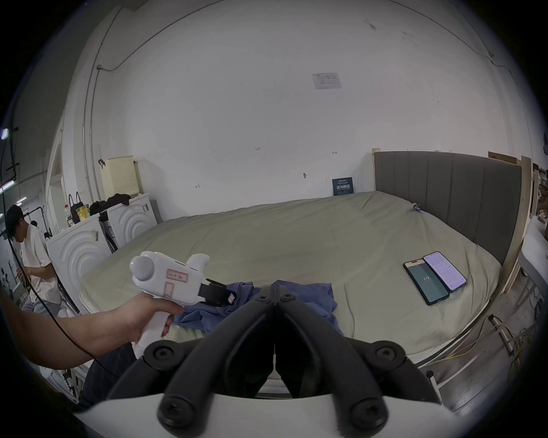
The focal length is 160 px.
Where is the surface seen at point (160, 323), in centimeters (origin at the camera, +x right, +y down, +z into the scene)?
(-19.0, 17.4, 18.9)

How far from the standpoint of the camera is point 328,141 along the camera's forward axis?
1154mm

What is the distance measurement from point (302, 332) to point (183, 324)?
0.390 meters

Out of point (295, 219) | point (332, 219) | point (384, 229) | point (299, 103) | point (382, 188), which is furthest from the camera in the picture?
point (299, 103)

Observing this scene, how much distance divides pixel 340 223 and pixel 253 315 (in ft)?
2.264

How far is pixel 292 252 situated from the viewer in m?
0.557

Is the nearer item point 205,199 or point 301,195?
point 301,195

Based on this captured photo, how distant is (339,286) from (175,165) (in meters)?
1.668

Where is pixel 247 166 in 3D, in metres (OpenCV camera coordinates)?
(-0.224, -0.438, 1.299)

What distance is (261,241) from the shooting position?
68.1 cm

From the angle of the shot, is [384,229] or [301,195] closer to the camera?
[384,229]

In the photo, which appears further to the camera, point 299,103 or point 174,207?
point 174,207

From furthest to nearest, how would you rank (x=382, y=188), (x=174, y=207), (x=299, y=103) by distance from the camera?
(x=174, y=207), (x=299, y=103), (x=382, y=188)

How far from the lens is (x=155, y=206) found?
5.066 ft

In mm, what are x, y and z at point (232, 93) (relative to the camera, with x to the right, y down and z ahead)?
(-355, -1073, 1083)

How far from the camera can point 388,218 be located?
60.4 cm

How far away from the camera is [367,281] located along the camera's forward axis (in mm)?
358

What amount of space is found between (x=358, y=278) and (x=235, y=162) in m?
1.252

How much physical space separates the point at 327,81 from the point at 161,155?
171.5 centimetres

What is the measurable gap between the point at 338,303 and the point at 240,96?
1509 mm

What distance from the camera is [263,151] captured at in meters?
1.242

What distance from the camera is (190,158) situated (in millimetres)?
1320

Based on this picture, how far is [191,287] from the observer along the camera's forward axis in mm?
230
